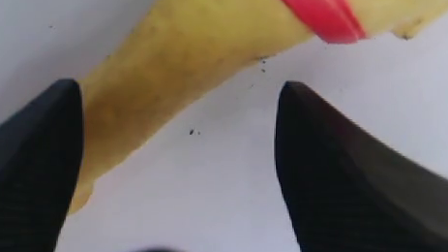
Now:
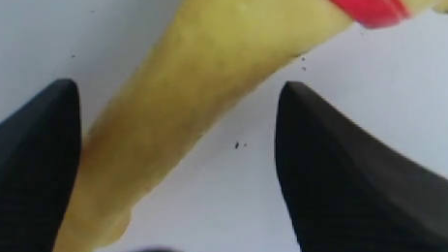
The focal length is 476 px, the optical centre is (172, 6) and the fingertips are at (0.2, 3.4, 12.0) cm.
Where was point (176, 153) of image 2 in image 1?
[139, 135]
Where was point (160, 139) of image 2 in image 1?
[122, 120]
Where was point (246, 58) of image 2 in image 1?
[212, 56]
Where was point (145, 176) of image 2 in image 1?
[104, 153]
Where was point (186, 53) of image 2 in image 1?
[157, 44]
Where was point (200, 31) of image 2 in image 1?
[173, 25]
